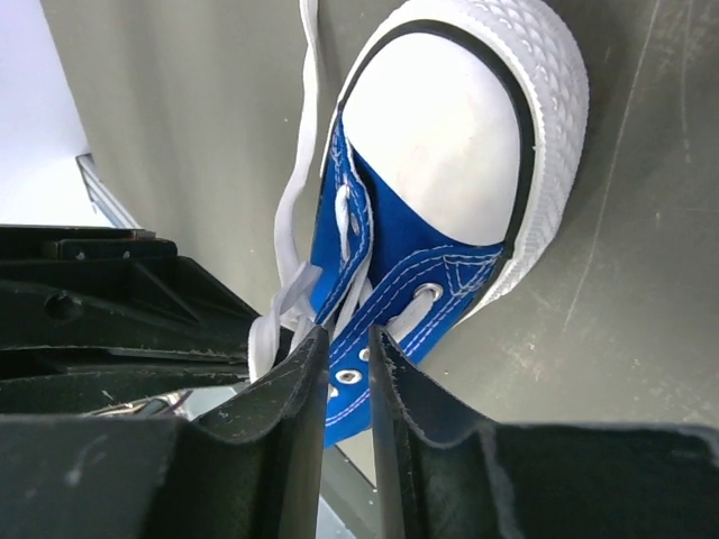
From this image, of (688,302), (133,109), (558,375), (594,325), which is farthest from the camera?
(133,109)

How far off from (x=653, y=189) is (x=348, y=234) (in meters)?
0.101

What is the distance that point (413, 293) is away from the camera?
14.1 cm

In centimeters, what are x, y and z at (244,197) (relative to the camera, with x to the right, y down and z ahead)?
(-8.1, -5.3, 30.8)

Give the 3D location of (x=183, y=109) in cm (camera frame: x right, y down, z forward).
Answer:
(-12.7, -11.9, 31.7)

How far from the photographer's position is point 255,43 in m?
0.223

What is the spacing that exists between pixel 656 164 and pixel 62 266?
0.190 m

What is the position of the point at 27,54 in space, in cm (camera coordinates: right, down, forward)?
(-40.5, -26.7, 53.1)

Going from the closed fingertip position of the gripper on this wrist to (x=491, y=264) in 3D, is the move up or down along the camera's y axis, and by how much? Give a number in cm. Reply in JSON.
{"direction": "up", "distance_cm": 2.3}

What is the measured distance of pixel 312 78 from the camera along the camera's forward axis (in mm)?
193

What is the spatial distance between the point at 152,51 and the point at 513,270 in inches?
12.11

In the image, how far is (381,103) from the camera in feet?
0.426

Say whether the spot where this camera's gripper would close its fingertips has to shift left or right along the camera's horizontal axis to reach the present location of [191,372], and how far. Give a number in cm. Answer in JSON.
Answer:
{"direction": "left", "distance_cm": 5.3}

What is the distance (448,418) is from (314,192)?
187mm

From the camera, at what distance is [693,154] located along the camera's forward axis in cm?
11.3

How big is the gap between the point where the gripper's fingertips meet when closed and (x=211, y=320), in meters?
0.052

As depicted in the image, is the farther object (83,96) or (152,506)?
(83,96)

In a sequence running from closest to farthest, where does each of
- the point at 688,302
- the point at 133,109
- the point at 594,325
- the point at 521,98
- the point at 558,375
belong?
the point at 521,98
the point at 688,302
the point at 594,325
the point at 558,375
the point at 133,109

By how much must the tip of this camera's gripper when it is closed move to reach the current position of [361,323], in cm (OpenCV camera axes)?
(0.4, -0.3, 0.3)

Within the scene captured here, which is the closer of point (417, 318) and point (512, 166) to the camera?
point (512, 166)

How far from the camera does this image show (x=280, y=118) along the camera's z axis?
0.777ft

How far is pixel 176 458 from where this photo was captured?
3.2 cm

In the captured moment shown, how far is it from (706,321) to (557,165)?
0.068 m

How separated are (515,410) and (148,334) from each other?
0.525 feet

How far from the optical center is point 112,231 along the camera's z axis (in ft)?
0.603

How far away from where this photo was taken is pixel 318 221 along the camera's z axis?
0.202m

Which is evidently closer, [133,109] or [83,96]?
[133,109]
